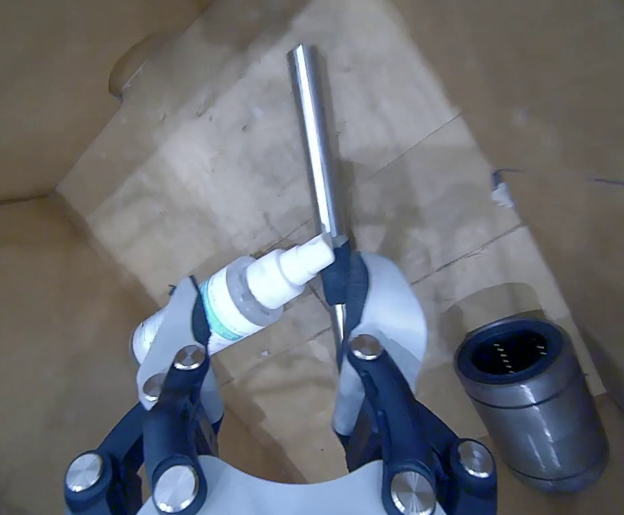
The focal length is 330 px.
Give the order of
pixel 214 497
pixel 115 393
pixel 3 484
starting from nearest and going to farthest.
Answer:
1. pixel 214 497
2. pixel 3 484
3. pixel 115 393

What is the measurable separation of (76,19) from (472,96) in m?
0.149

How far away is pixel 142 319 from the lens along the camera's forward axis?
0.208m

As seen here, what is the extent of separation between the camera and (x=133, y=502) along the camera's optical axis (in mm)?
66

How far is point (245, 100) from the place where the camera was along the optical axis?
0.164 metres

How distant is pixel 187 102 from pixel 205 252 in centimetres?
8.2

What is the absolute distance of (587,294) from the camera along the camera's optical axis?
13.2cm

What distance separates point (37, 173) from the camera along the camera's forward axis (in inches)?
6.83

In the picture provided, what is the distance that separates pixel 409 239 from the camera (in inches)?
6.79

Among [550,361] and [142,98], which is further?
[142,98]

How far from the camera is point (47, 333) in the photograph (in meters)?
0.159

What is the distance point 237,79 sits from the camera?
0.531 feet

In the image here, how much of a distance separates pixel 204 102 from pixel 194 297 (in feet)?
0.367

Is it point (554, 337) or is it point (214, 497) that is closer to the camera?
point (214, 497)

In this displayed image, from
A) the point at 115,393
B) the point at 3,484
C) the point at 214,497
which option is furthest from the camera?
the point at 115,393

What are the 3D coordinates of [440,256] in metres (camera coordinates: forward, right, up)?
(0.172, 0.066, 0.000)

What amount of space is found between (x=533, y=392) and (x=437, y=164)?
112mm

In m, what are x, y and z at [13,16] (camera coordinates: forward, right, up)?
(0.093, -0.093, 0.076)

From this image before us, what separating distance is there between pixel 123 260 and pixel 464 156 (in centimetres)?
20.8

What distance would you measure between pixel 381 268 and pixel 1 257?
191mm

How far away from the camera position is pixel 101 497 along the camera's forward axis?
59 mm

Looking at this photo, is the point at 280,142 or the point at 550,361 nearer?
the point at 550,361

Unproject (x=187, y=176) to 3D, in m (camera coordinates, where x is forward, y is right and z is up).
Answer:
(0.182, -0.072, 0.045)
